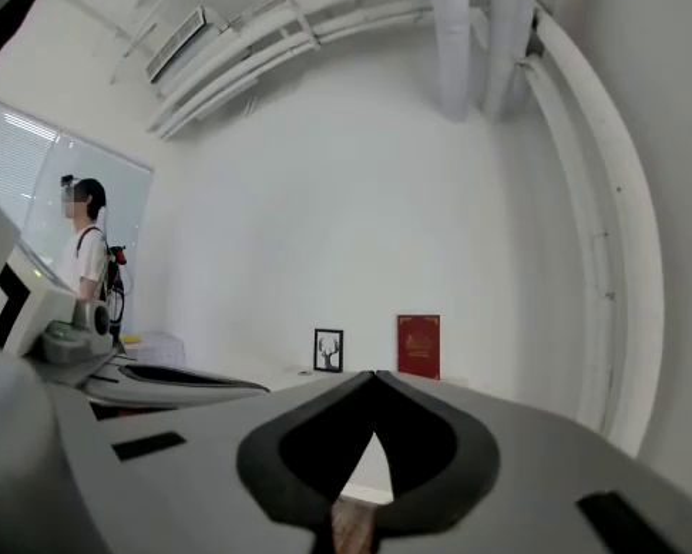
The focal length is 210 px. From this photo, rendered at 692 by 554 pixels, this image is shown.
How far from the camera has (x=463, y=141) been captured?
2.665ft

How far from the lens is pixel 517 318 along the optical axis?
0.67 meters

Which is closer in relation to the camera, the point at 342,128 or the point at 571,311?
the point at 571,311

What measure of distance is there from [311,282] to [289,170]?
71.3cm

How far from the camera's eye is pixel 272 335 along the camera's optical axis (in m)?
1.16

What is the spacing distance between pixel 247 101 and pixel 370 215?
1.84m

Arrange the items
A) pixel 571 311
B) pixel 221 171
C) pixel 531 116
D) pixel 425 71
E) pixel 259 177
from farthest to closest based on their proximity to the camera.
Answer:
pixel 221 171 > pixel 259 177 > pixel 425 71 > pixel 531 116 > pixel 571 311

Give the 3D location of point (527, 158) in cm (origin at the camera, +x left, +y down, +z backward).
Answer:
(-80.5, -54.0, -67.8)

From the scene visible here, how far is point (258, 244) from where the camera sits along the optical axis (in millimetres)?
1262

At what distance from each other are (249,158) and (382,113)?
0.99 metres

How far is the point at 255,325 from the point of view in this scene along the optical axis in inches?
47.92

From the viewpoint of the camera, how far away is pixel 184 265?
1629 millimetres

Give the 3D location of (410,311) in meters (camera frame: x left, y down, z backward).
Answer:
(-0.270, 0.146, -0.866)

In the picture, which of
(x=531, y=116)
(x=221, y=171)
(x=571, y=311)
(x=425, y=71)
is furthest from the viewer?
(x=221, y=171)

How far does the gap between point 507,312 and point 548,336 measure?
20.7 cm

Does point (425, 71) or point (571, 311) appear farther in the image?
point (425, 71)

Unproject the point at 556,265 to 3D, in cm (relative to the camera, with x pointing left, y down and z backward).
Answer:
(-83.4, -3.8, -61.5)

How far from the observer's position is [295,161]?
1217 mm

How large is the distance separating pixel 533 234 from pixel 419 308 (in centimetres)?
57.9

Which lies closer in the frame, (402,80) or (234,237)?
(402,80)

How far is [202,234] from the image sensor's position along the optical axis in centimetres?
154.1

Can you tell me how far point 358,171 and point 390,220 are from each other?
33.2 cm

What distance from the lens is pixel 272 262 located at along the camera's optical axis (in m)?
1.20
